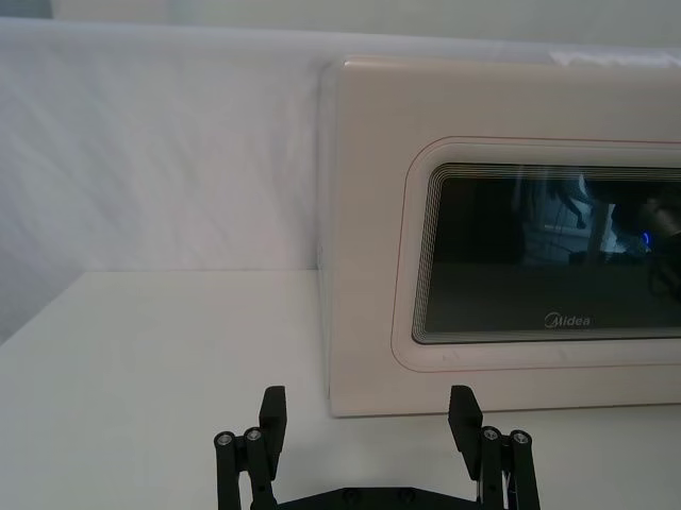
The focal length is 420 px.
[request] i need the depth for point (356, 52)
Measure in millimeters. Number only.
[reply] 474
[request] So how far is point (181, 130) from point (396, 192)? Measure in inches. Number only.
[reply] 13.9
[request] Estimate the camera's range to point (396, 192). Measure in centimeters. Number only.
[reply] 24.0
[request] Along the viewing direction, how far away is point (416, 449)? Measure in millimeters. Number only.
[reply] 295
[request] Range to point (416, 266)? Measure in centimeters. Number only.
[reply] 26.3
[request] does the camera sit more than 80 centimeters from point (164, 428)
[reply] No
